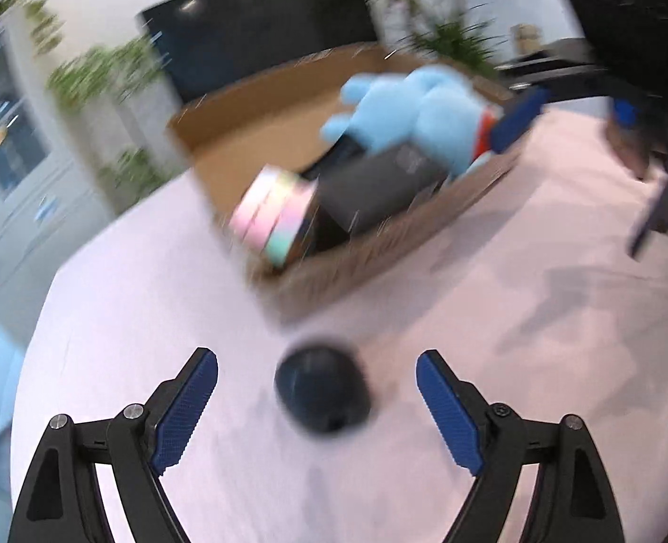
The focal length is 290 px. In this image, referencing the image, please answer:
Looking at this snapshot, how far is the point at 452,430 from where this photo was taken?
0.079m

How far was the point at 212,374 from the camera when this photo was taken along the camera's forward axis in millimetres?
107

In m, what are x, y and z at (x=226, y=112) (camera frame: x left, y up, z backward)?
(0.171, 0.258, -0.399)

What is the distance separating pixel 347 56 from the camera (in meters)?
0.439

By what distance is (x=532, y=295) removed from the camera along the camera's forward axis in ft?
0.778

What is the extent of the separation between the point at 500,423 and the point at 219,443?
0.232 metres

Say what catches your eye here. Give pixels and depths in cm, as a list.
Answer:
- pastel puzzle cube [275,213]: 24.6 cm
- cardboard box [241,110]: 41.2 cm
- light blue plush toy [416,112]: 31.4 cm

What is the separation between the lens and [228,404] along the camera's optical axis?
0.238 metres

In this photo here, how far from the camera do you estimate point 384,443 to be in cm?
18.7

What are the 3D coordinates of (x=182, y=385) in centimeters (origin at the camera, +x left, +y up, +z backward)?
(5.1, -3.9, -8.4)

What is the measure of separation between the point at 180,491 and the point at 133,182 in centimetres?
140.4

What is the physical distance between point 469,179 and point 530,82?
6.21 inches

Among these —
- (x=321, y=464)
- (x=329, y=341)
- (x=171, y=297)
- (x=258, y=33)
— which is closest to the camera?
(x=321, y=464)

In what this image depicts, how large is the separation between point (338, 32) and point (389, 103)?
113.2 centimetres

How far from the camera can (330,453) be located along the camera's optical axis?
0.623 feet

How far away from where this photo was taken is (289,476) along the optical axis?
181 millimetres

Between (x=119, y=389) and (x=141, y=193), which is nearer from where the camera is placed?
(x=119, y=389)

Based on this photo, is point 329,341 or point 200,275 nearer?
point 329,341
